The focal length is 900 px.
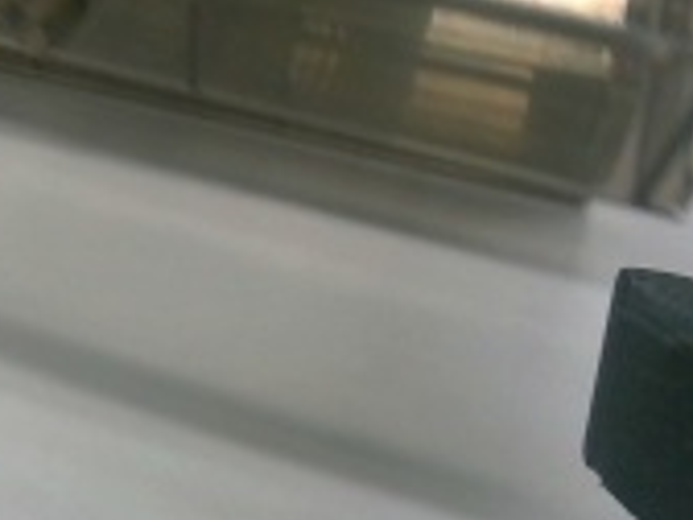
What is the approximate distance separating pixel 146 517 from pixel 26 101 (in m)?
0.130

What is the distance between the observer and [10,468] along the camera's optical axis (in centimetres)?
17.6

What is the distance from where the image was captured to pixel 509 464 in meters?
0.199

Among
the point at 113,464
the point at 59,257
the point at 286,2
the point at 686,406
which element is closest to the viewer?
the point at 686,406

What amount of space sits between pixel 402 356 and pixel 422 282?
0.91 inches

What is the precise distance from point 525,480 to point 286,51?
0.105 m

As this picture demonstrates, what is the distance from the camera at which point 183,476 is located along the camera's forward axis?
18.3 cm

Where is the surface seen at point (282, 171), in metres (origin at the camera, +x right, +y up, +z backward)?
(-0.018, 0.023, -0.242)

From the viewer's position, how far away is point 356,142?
0.808 feet

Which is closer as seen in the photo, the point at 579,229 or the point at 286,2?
the point at 286,2

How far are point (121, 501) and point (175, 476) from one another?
1.2 cm

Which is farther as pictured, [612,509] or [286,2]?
[612,509]

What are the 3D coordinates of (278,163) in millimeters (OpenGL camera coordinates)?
(-19, 26, -244)

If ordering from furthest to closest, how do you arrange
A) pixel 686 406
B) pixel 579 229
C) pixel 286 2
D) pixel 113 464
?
pixel 579 229 → pixel 113 464 → pixel 286 2 → pixel 686 406

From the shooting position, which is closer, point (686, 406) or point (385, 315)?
point (686, 406)

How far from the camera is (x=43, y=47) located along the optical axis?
14.0 cm

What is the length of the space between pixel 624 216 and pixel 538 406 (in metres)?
0.066

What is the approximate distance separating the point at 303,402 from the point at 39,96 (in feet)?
0.392

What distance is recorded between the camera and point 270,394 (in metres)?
0.199

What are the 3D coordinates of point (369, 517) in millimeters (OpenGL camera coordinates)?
(4, -53, -185)

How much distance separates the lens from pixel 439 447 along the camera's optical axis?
0.650 feet

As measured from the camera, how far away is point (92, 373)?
0.194 m

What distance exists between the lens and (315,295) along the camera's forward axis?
21.9 centimetres
